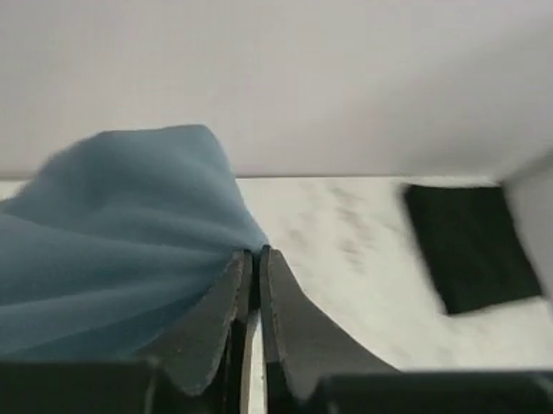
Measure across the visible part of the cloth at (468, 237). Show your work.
True size ≈ 18.3 cm
Edges: (450, 189), (494, 304)
Size in pixels = √((494 − 450)² + (304 − 189)²) = 123 px
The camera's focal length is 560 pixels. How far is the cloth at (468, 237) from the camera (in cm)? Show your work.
Depth = focal length × true size ÷ size in pixels = 560 × 18.3 ÷ 123 = 83.3 cm
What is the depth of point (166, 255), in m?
0.157
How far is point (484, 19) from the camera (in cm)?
52.4
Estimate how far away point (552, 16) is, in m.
0.554
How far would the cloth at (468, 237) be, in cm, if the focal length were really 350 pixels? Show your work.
Depth = focal length × true size ÷ size in pixels = 350 × 18.3 ÷ 123 = 52.1 cm
